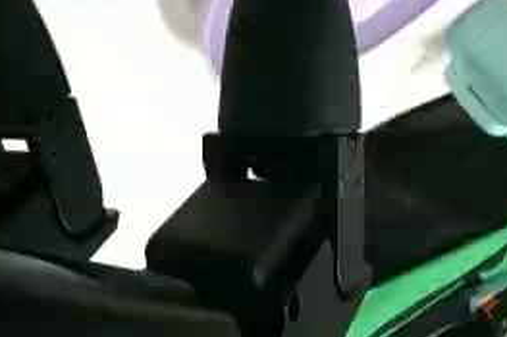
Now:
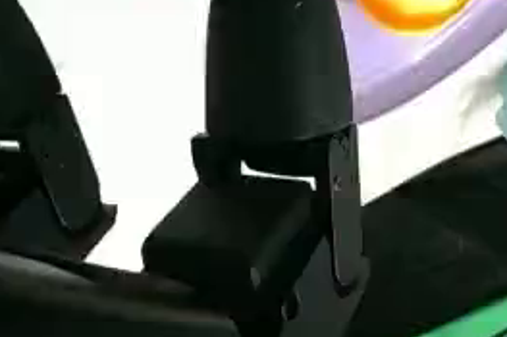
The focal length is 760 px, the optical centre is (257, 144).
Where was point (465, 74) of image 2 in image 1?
[415, 31]
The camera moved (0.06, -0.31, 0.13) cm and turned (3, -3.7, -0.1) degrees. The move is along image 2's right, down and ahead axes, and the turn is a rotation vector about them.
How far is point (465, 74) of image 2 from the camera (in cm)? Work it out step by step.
Match in image 1: (415, 31)
Lens distortion: small
Corrected for the turn = (415, 31) rotated by (-3, 3.7, 0.1) degrees = (466, 70)
Shift in y = 70 - 74 = -4 px, too small to triangulate
Depth ≈ 51.3 cm
